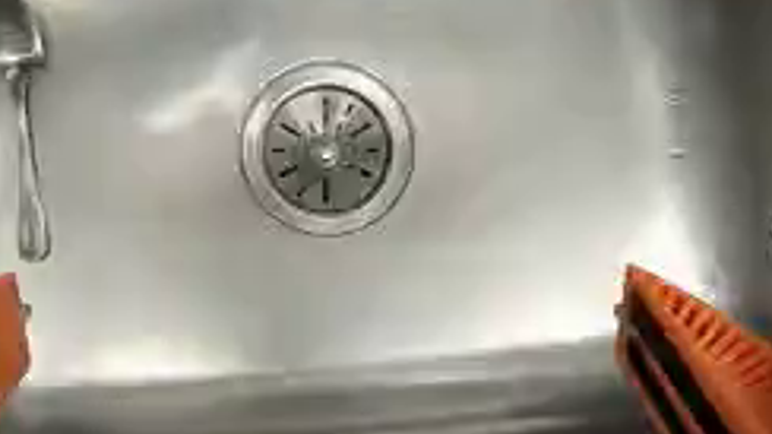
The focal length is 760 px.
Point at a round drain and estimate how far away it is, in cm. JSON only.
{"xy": [324, 131], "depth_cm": 50.6}
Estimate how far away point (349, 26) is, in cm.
50.9
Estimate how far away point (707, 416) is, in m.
0.141
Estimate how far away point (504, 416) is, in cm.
45.8
